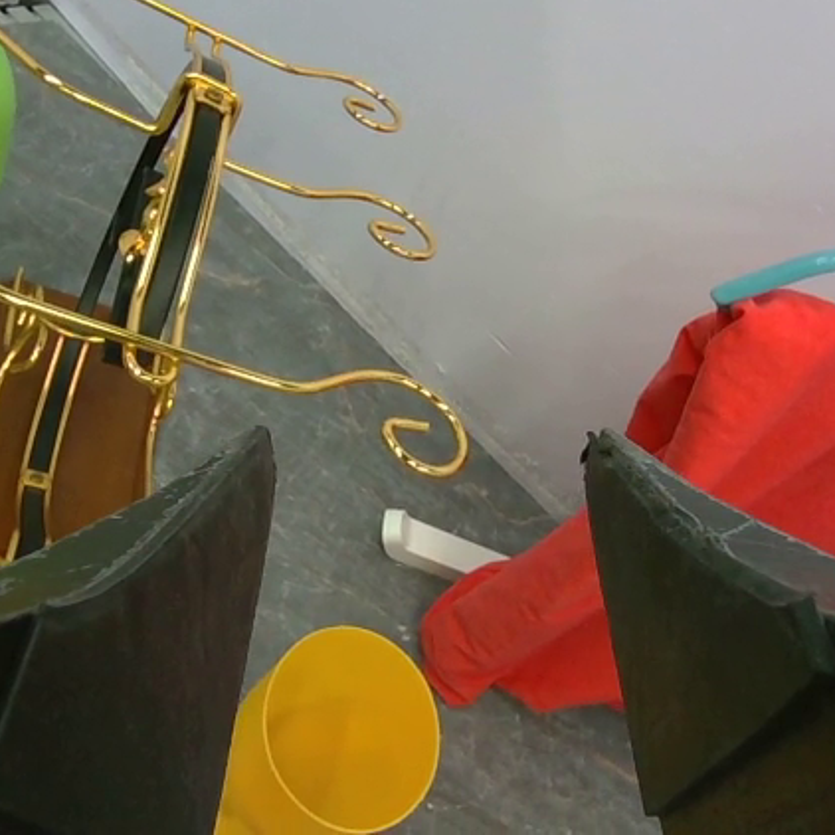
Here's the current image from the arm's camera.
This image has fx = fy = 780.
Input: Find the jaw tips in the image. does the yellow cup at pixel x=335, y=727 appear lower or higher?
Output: lower
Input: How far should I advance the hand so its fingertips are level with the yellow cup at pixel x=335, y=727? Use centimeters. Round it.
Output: 2
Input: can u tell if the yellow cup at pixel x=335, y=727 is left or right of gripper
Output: left
